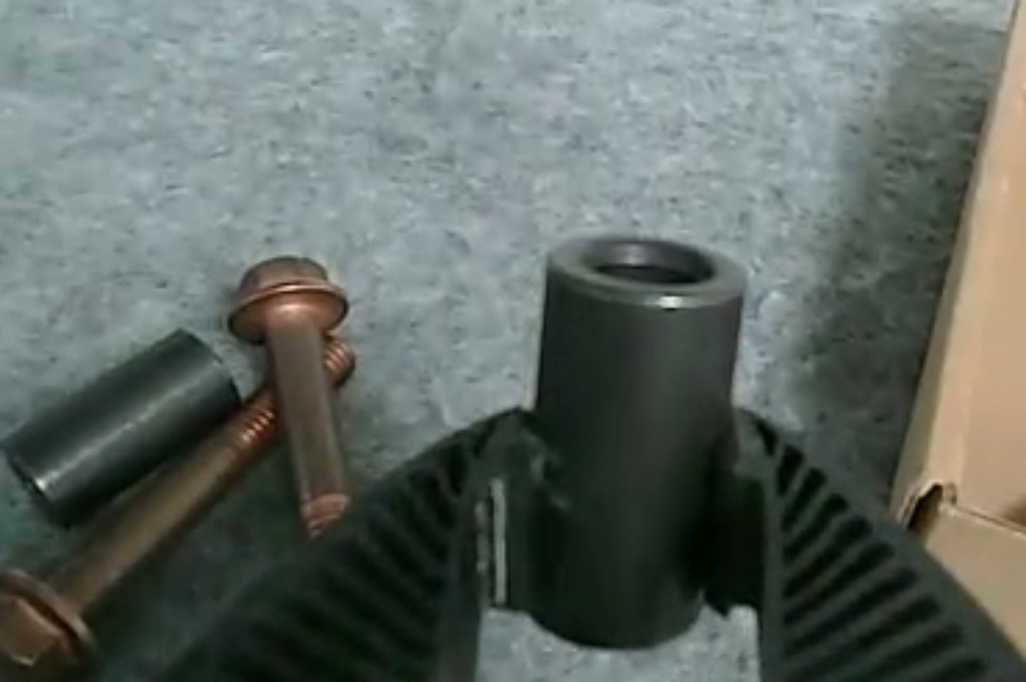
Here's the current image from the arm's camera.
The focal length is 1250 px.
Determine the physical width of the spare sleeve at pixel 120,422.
1.8 cm.
